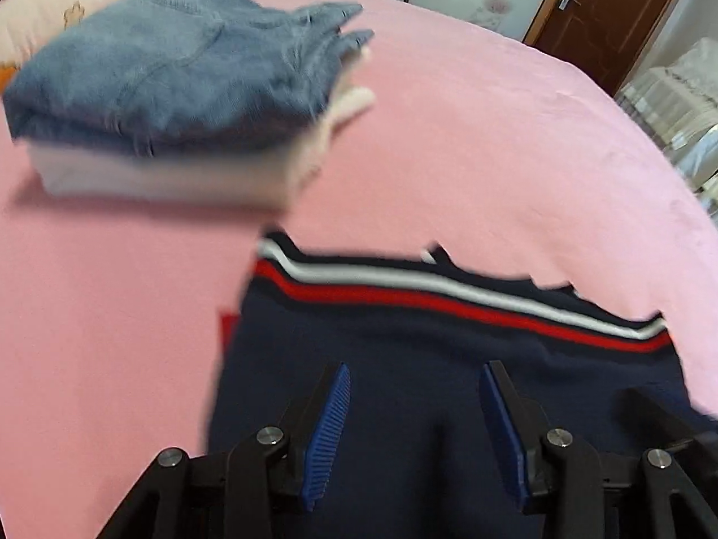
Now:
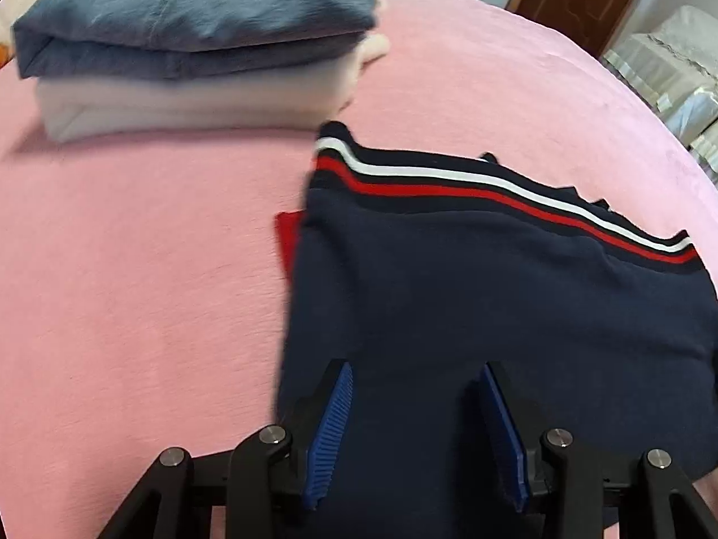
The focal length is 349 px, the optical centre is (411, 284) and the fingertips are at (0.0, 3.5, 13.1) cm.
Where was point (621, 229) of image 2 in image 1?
[583, 317]
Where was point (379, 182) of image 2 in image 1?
[312, 288]
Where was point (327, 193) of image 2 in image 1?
[262, 299]
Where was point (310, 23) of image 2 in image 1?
[248, 120]
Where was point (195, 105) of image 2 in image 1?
[164, 182]
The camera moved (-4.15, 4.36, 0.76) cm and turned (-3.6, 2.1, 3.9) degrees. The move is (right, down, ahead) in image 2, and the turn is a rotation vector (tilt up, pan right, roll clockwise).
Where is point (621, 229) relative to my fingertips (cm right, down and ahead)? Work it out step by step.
Same point in image 1: (583, 317)
Lens distortion: too large to triangulate
Depth: about 21.1 cm
Right of the camera: about 14.8 cm
Down from the camera: about -3.9 cm
Offset = (right, down, depth) - fingertips = (14.8, -3.9, 21.1) - (0.0, 3.5, 13.1) = (14.8, -7.4, 8.0) cm
Between the fingers? no
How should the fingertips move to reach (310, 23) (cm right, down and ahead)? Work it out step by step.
Same point in image 1: (248, 120)
Lens distortion: noticeable, but triangulation still works here
With the camera's turn undone = (248, 120) rotated by (3.6, -2.1, -3.9) degrees = (214, 102)
Parallax in x = 214 - 310 = -96 px
Pixels from centre = 214 - 411 = -197 px
Depth = (focal length * move right - pixels from centre * move ahead) / parallax = (349 * (-4.15) - (-197) * 0.76) / (-96) = (-1448.35 - (-149.72)) / (-96) = -1298.63 / (-96) = 13.5 cm
Right of the camera: about -5.2 cm
Down from the camera: about -13.3 cm
Offset = (right, down, depth) - fingertips = (-5.2, -13.3, 13.5) - (0.0, 3.5, 13.1) = (-5.2, -16.8, 0.4) cm
Between the fingers? no
